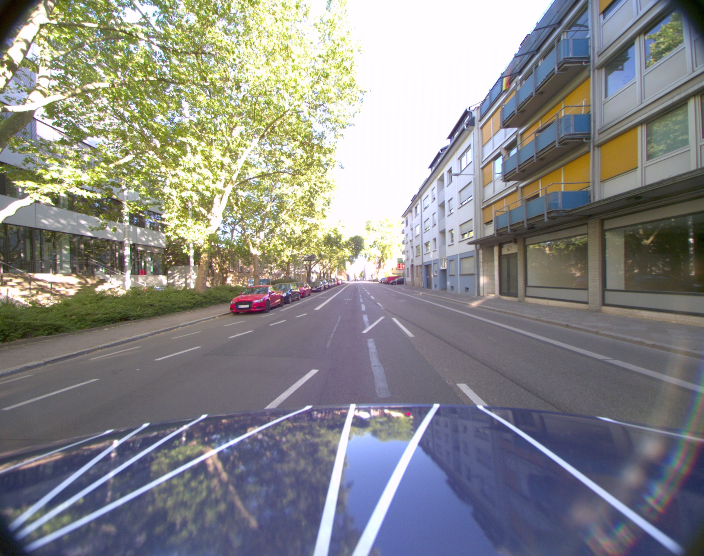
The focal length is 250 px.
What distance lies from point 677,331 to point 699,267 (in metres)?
14.4

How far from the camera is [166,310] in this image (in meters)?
11.4

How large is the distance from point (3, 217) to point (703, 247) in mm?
31548

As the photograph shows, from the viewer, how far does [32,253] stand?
677 inches

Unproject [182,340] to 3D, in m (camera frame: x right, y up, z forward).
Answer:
(-5.30, -1.85, 7.64)

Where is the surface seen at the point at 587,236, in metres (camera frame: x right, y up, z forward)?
(8.92, 1.68, 9.44)

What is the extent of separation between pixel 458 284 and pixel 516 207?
8.81 metres

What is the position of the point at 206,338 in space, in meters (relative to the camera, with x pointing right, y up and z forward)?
(-4.59, -1.81, 7.71)

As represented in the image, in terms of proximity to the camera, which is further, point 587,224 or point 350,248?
point 350,248

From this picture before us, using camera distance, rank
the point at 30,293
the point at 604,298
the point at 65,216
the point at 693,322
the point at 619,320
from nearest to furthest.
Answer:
the point at 693,322 → the point at 619,320 → the point at 604,298 → the point at 30,293 → the point at 65,216

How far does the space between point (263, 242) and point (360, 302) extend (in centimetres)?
1474

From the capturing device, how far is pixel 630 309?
794 cm

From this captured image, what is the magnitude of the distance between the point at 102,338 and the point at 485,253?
763 inches

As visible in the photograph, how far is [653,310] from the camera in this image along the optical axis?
24.0 feet

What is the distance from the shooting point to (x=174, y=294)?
13913 millimetres

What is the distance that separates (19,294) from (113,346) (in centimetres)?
1003

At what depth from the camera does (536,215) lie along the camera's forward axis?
989 cm

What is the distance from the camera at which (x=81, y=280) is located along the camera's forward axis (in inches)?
604

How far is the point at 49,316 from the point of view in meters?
8.15

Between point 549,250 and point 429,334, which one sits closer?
point 429,334

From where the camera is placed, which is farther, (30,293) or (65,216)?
(65,216)

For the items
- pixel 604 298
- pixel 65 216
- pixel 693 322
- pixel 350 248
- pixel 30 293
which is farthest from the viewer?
pixel 350 248

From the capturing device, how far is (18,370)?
509cm
